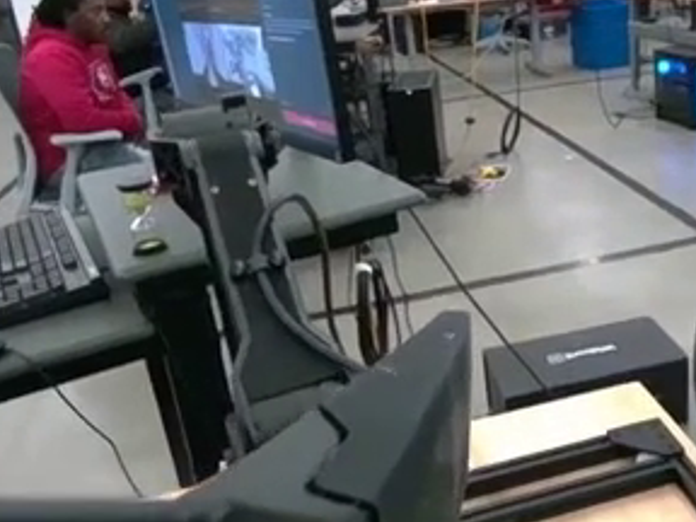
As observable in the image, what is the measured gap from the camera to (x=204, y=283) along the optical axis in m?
1.13

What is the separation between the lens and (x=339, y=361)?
18.92 inches

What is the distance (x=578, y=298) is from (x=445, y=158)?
1843 mm

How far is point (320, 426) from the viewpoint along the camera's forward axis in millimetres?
75

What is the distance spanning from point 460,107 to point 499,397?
3.96m

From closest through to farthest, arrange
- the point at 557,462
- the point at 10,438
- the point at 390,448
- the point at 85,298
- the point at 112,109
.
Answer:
the point at 390,448 → the point at 557,462 → the point at 85,298 → the point at 10,438 → the point at 112,109

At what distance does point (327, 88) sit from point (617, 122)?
459.4cm

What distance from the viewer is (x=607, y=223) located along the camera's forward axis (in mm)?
3593

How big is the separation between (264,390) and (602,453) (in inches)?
17.98

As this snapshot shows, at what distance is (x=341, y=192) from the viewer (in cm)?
130.7

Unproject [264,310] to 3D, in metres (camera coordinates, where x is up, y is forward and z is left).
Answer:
(-0.029, 0.499, 0.047)

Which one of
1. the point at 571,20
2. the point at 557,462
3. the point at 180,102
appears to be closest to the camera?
the point at 557,462

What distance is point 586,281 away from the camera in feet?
10.13

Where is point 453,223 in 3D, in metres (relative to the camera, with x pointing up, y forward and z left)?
(0.188, 3.918, -0.532)

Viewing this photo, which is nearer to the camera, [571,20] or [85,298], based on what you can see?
[85,298]

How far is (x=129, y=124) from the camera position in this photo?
3322 mm

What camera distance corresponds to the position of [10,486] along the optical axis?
8.161 ft

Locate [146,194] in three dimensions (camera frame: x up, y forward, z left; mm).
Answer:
(114, 1397, 326)

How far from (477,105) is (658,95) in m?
1.38

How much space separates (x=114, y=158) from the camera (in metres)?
3.26

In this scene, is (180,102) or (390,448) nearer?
(390,448)

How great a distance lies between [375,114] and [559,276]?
1.64 meters
